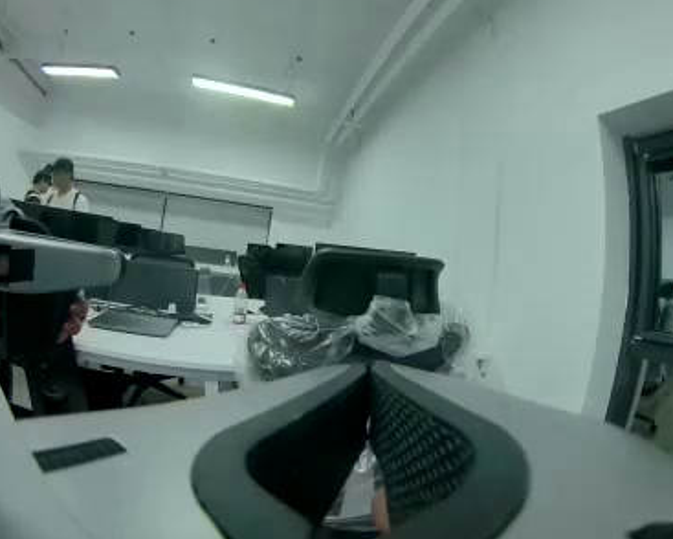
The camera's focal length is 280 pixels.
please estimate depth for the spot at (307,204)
419 centimeters.

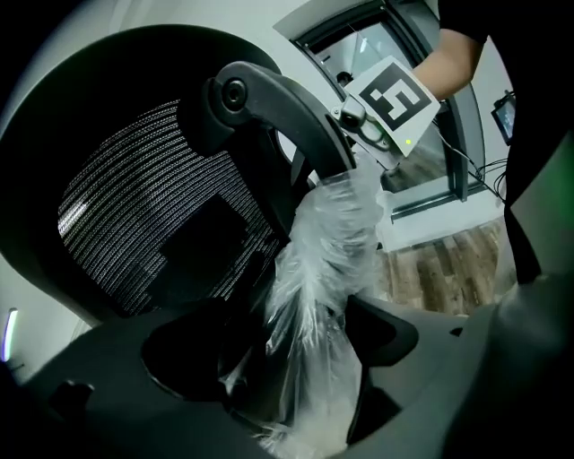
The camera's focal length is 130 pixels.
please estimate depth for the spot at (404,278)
80 centimeters.

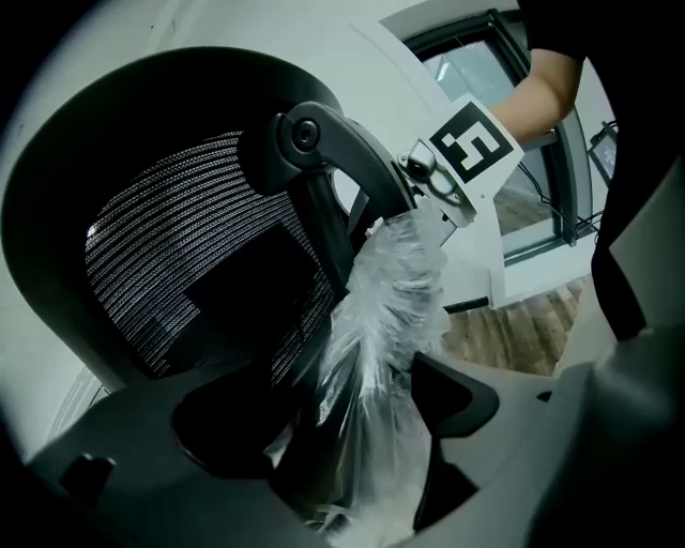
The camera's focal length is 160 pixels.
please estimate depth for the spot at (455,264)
90 centimeters.

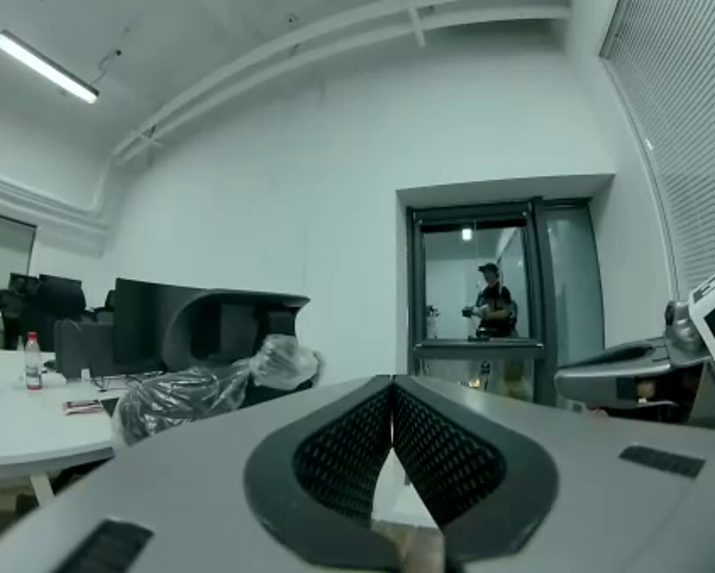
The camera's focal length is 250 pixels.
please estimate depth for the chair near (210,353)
46 centimeters.

